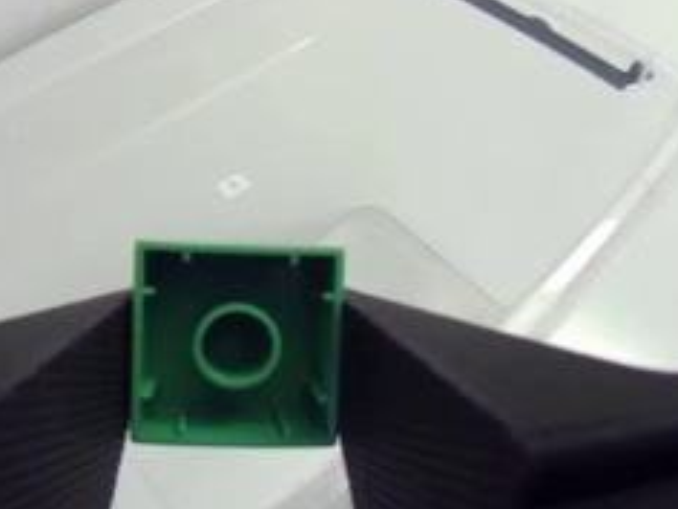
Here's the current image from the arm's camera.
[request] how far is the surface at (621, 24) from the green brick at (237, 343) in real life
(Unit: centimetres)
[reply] 57.2 centimetres
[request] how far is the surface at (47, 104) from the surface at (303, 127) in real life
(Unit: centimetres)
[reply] 24.6 centimetres
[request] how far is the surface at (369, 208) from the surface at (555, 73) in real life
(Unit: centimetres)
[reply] 17.0 centimetres
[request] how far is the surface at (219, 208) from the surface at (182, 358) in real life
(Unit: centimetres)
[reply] 31.6 centimetres
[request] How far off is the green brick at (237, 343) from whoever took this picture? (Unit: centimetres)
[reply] 9.8 centimetres
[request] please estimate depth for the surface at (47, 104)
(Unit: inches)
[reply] 8.9 inches
